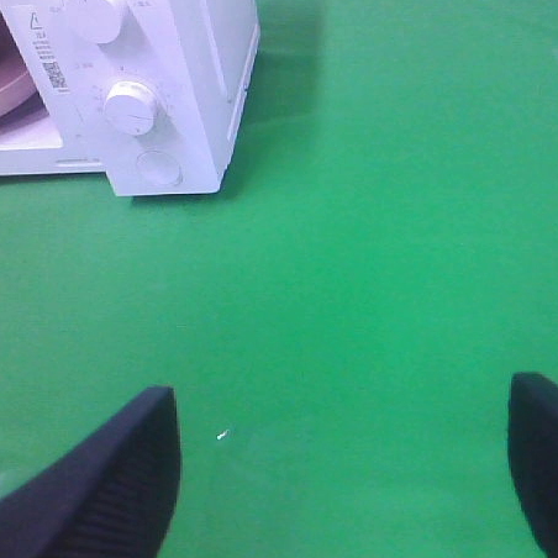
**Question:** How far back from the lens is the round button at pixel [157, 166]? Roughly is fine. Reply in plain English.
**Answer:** The depth at the round button at pixel [157, 166] is 50 cm.

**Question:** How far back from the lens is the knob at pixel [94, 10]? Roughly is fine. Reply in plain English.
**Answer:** The depth at the knob at pixel [94, 10] is 39 cm.

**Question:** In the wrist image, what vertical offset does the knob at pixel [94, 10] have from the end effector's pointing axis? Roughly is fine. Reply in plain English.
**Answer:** Relative to where the jaws point in the wrist view, the knob at pixel [94, 10] is 8 cm up.

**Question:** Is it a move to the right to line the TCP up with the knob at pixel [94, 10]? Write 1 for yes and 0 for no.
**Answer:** 0

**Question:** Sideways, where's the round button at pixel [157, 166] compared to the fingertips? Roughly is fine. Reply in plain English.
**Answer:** Centering the tool tip on the round button at pixel [157, 166] calls for a sideways translation of 14 cm left.

